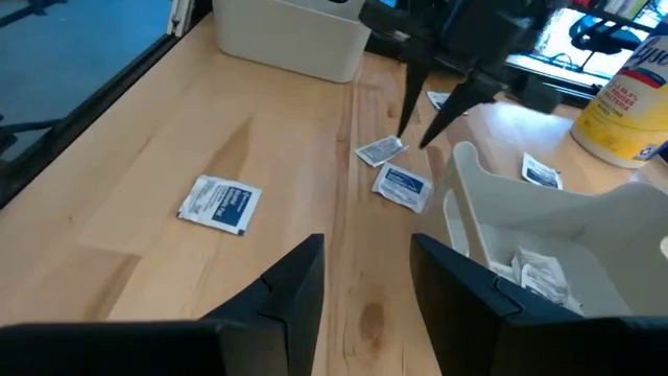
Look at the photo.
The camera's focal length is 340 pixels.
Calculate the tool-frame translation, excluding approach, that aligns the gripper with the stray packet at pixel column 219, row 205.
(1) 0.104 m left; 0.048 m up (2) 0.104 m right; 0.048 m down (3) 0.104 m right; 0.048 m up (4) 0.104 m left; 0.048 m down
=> 4
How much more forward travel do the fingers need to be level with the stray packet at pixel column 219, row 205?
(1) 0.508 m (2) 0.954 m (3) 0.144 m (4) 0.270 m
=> 3
